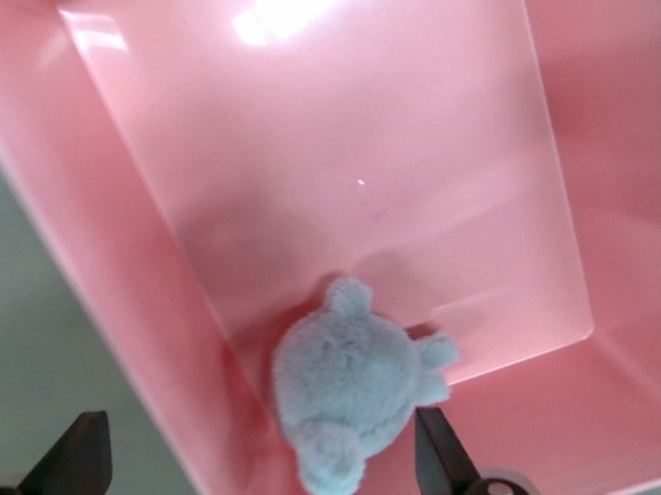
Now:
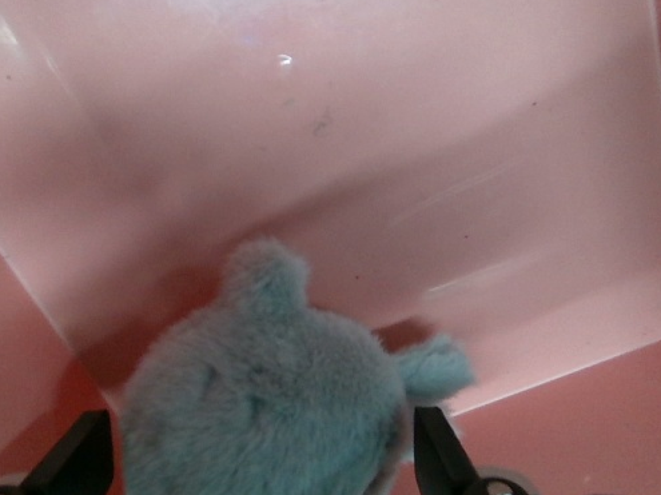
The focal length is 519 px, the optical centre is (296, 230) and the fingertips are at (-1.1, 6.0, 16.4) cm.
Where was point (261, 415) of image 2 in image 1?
[352, 363]
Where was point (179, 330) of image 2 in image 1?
[304, 322]
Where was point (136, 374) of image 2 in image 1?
[281, 347]
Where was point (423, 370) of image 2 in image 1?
[431, 350]
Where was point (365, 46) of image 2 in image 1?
[404, 176]
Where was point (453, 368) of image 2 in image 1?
[448, 351]
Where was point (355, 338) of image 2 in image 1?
[395, 330]
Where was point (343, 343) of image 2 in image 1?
[390, 332]
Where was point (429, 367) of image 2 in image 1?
[433, 349]
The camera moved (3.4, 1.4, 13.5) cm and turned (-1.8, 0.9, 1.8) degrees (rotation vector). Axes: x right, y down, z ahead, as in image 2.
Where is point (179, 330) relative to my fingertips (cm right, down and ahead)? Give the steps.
In image 1: (304, 322)
Lens distortion: small
Corrected for the turn = (304, 322) rotated by (1.8, -0.9, -1.8) degrees = (298, 305)
Parallax in x = 298 - 179 = 119 px
Pixels from centre = 298 - 296 = 2 px
Depth = (focal length · move right - pixels from centre · move ahead) / parallax = (519 · 3.4 - 2 · 13.5) / 119 = (1764.6 - 27) / 119 = 1737.6 / 119 = 14.6 cm
Right of the camera = (x - centre x) · depth / focal length = (179 - 296) · 14.6 / 519 = -3.3 cm
Down from the camera = (y - centre y) · depth / focal length = (330 - 230) · 14.6 / 519 = 2.8 cm
From the fingertips = (right, down, depth) - fingertips = (-3.3, 2.8, 14.6) - (-1.1, 6.0, 16.4) = (-2.2, -3.2, -1.8) cm
Between the fingers? no
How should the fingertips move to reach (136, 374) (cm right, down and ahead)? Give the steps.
In image 1: (281, 347)
Lens distortion: small
Corrected for the turn = (281, 347) rotated by (1.8, -0.9, -1.8) degrees = (276, 331)
Parallax in x = 276 - 136 = 140 px
Pixels from centre = 276 - 296 = -20 px
Depth = (focal length · move right - pixels from centre · move ahead) / parallax = (519 · 3.4 - (-20) · 13.5) / 140 = (1764.6 - (-270)) / 140 = 2034.6 / 140 = 14.5 cm
Right of the camera = (x - centre x) · depth / focal length = (136 - 296) · 14.5 / 519 = -4.5 cm
Down from the camera = (y - centre y) · depth / focal length = (374 - 230) · 14.5 / 519 = 4.0 cm
From the fingertips = (right, down, depth) - fingertips = (-4.5, 4.0, 14.5) - (-1.1, 6.0, 16.4) = (-3.4, -2.0, -1.9) cm
Between the fingers? no
